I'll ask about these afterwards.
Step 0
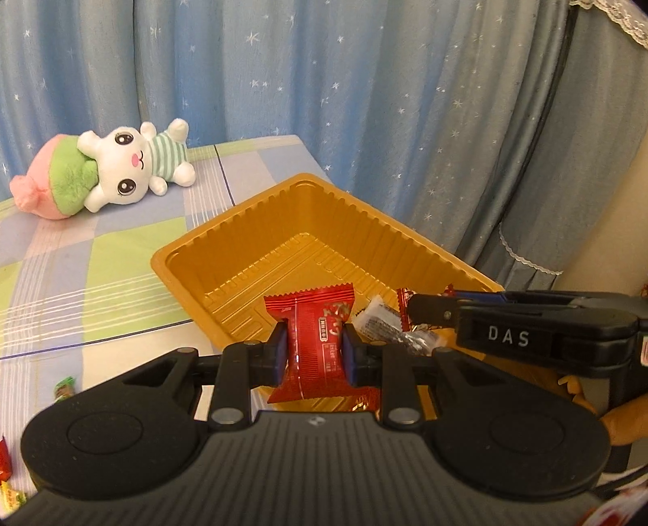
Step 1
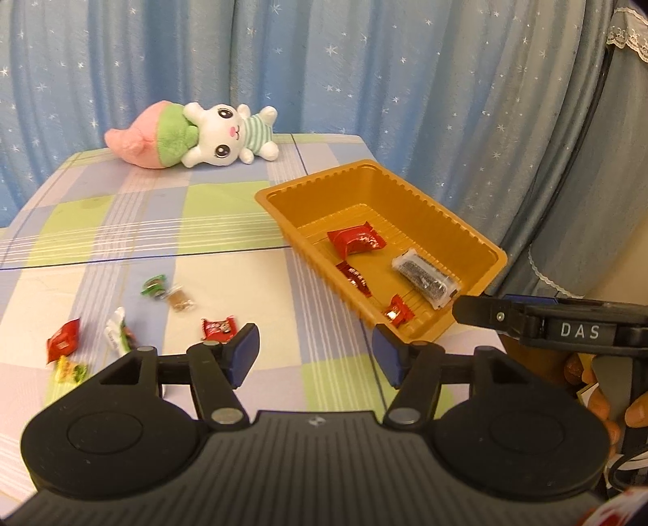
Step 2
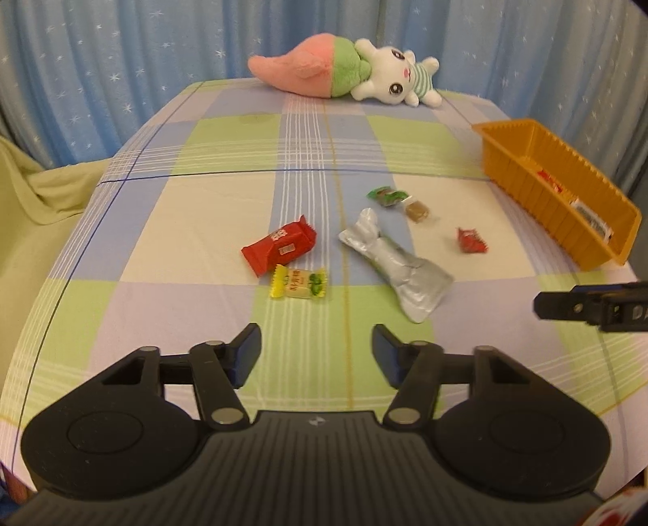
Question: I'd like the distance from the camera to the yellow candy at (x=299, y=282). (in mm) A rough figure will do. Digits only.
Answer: 250

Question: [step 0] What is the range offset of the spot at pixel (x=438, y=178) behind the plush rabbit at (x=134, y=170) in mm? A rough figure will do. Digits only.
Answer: 685

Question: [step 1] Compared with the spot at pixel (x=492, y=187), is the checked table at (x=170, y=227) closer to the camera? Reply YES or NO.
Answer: YES.

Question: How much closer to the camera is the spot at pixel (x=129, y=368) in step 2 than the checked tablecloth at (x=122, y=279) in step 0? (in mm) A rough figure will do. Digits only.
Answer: 232

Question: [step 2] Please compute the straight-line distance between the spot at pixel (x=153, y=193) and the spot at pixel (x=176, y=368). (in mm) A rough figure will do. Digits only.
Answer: 329

